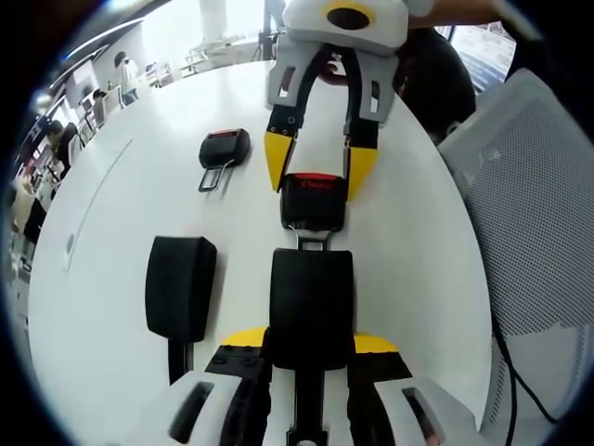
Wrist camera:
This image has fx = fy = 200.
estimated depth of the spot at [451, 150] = 204 mm.
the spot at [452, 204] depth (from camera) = 180 mm.
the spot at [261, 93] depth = 280 mm.
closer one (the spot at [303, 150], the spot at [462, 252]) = The spot at [462, 252].
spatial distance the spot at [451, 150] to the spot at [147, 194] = 405 mm.
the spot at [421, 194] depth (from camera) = 183 mm.
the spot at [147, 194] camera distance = 174 mm.
